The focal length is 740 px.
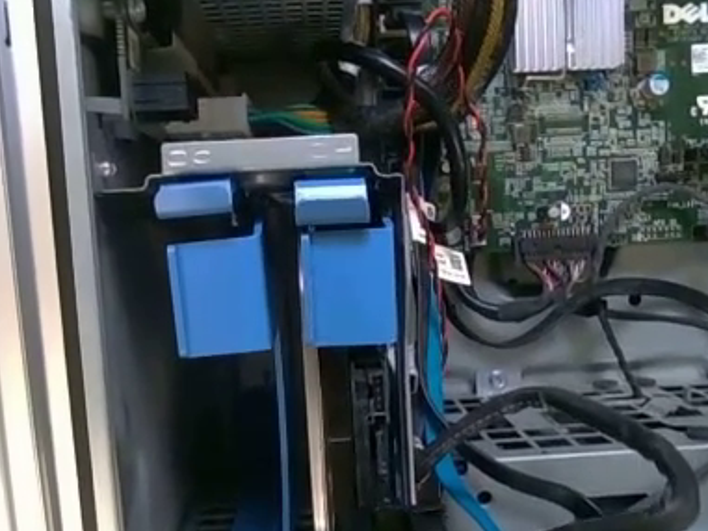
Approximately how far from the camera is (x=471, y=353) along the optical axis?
0.32 metres

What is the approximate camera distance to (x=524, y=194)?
1.007ft

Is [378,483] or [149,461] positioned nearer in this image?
[378,483]

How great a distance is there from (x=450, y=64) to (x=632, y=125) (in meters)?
0.10

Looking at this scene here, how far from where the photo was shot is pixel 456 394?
12.49 inches

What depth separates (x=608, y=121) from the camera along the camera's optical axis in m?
0.31

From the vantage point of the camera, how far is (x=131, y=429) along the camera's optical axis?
0.590 feet

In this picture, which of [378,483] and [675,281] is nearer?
[378,483]

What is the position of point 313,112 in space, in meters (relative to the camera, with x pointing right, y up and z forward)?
(-0.013, 0.049, 0.242)

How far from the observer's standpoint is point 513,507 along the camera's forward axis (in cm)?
22.6

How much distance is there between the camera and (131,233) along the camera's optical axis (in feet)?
0.57

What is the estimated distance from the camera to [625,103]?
309mm

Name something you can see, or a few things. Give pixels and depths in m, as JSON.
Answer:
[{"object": "motherboard", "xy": [703, 82], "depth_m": 0.311}, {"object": "blue-framed disk", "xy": [348, 296], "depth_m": 0.166}]

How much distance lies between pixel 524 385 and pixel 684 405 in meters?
0.07

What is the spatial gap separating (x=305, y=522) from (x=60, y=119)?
0.12 metres

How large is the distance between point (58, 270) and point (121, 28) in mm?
62

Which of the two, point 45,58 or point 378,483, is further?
point 378,483

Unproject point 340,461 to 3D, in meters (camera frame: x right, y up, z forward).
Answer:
(-0.003, -0.047, 0.173)
